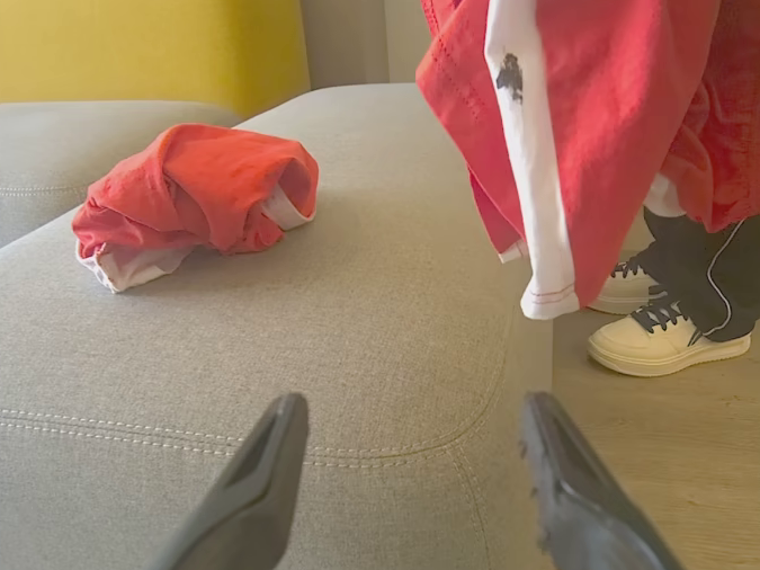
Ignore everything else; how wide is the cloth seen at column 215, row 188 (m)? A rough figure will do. 0.08 m.
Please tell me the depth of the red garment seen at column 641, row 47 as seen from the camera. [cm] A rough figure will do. 18 cm.
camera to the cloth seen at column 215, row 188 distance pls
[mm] 370 mm.
